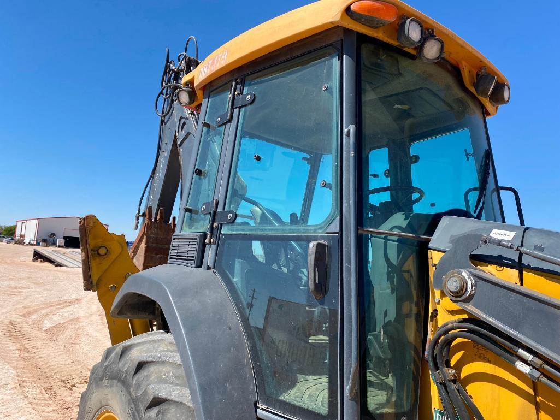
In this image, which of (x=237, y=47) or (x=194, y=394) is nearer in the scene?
(x=194, y=394)

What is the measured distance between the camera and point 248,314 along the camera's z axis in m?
1.71

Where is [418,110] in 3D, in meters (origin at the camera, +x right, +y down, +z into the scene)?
(0.62, -0.44, 1.83)

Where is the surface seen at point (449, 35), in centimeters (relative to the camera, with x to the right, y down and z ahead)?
(72, -74, 176)

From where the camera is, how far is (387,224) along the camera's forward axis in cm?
157

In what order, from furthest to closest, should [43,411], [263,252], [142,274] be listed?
[43,411], [142,274], [263,252]

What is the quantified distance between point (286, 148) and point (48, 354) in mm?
4919

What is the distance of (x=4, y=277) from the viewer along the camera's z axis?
12.1 m

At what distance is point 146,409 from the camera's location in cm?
166

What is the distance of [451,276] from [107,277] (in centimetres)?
269

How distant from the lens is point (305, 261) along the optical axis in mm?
1579

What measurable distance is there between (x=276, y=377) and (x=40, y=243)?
129 ft

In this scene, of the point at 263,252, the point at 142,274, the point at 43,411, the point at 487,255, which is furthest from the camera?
the point at 43,411

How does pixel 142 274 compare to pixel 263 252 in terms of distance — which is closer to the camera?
pixel 263 252

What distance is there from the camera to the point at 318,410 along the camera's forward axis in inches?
56.2

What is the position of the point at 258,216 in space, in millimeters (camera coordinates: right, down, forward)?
(-97, 29, 1831)

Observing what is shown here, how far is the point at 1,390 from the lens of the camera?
394 centimetres

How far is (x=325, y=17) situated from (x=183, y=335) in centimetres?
137

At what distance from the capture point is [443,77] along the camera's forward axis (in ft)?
6.22

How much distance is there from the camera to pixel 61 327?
676 cm

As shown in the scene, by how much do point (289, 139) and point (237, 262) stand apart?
0.60m

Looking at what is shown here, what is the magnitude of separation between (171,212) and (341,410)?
3202 mm

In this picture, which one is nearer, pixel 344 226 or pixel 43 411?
pixel 344 226
